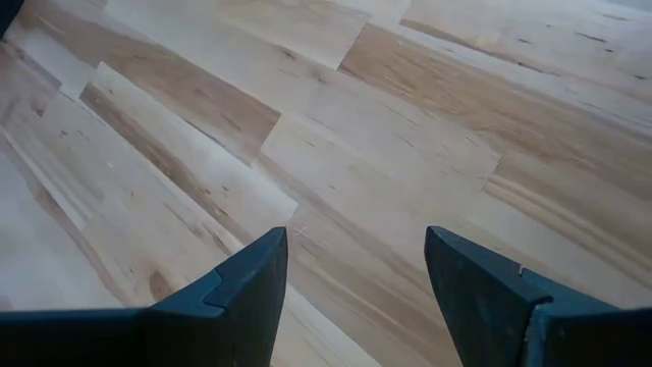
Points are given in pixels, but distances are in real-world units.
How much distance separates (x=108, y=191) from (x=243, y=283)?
27.8 cm

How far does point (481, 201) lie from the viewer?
17.3 cm

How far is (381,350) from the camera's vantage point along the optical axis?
0.17 metres

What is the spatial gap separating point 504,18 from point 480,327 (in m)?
0.18

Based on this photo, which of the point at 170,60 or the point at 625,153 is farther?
the point at 170,60

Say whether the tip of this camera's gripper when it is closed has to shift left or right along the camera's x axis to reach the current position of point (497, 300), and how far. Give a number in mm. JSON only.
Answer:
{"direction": "right", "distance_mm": 24}

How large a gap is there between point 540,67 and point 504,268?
148 mm

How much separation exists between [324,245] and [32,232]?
0.987 ft

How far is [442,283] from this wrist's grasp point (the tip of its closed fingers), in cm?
2.8

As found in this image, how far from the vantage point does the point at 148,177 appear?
269 millimetres

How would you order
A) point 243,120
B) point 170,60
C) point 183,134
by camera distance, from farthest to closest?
point 170,60, point 183,134, point 243,120

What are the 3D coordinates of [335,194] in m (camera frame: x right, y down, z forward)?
(0.002, 0.006, 0.204)

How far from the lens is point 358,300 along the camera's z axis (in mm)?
185

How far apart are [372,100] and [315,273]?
0.369 ft

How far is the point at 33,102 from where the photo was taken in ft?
1.19

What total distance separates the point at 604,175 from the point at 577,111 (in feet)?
0.11

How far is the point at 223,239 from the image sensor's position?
0.23 m

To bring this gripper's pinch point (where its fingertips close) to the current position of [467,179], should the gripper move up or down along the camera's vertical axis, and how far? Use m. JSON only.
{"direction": "up", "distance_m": 0.021}

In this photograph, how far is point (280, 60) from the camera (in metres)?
0.24

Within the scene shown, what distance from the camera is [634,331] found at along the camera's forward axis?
0.136 feet

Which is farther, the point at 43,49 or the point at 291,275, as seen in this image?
the point at 43,49

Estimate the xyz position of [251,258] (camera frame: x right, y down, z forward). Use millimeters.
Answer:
(-20, 18, 81)

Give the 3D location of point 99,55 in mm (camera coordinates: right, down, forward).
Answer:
(-238, -131, 334)

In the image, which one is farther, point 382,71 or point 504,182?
point 382,71

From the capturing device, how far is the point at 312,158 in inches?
8.49

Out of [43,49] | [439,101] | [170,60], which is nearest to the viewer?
[439,101]

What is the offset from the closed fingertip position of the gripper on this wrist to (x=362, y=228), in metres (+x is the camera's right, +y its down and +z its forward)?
(0.007, 0.007, 0.084)
